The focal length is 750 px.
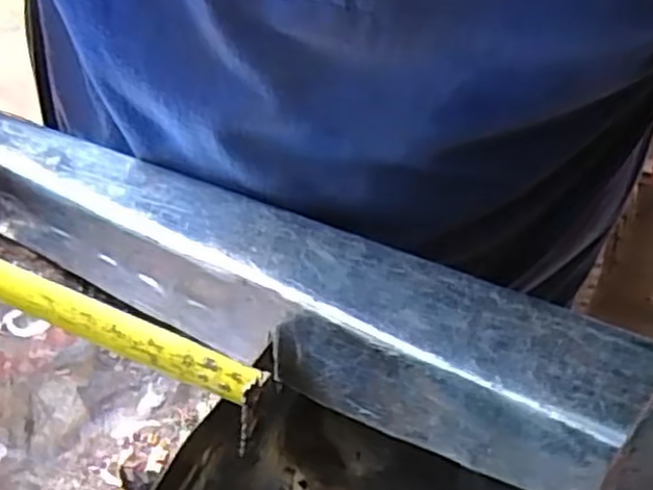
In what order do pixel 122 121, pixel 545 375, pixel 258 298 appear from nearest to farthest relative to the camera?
1. pixel 545 375
2. pixel 258 298
3. pixel 122 121

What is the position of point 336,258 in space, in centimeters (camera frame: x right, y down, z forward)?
(0.4, 0.6, 28.0)

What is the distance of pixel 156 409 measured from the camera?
0.286 meters

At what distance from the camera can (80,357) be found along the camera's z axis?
28.8cm

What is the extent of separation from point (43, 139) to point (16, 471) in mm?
145

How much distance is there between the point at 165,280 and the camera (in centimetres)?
29.0

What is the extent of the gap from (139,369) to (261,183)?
89mm

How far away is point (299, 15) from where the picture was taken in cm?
24.3

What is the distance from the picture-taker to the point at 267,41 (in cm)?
25.4

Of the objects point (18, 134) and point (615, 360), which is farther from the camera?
point (18, 134)

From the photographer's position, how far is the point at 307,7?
24.0cm

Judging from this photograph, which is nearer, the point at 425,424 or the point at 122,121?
the point at 425,424

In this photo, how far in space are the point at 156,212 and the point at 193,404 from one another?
3.03 inches

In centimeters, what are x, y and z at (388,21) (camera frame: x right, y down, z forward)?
(1.9, -6.8, 23.6)

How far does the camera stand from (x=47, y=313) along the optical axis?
0.227 m

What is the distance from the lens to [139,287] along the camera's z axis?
0.977ft

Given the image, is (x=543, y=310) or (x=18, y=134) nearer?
(x=543, y=310)

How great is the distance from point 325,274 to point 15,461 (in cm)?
12.7

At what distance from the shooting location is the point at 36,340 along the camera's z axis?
0.939ft

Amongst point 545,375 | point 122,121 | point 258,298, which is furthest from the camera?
point 122,121

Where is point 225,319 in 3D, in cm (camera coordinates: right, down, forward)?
(-3.9, 2.9, 28.5)

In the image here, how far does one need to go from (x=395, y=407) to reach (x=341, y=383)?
0.021m

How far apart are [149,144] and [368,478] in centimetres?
16.3
